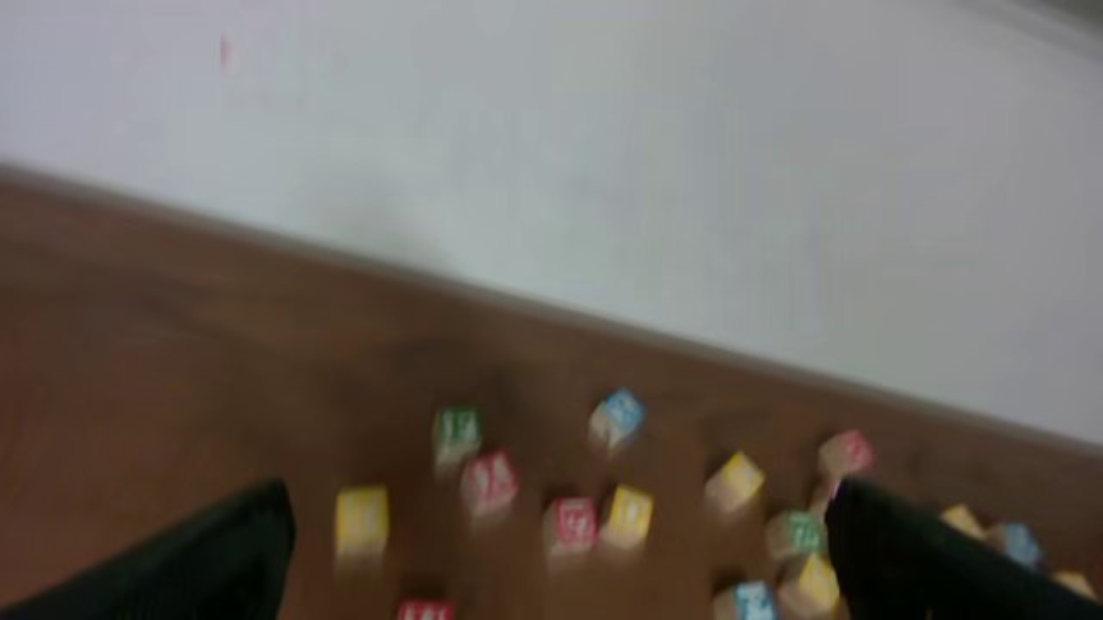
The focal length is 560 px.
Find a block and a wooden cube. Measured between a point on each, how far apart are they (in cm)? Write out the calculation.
Block: pixel (629, 508), depth ≈ 41.3 cm
Wooden cube: pixel (733, 488), depth ≈ 45.5 cm
Difference in the image plane ≈ 9.0 cm
Depth difference = 45.5 - 41.3 = 4.2 cm
Straight-line distance = √(difference in the image plane² + depth difference²) = √(9.0² + 4.2²) = 9.9 cm
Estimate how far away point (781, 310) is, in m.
0.551
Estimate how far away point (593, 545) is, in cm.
41.9
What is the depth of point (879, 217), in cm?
46.0
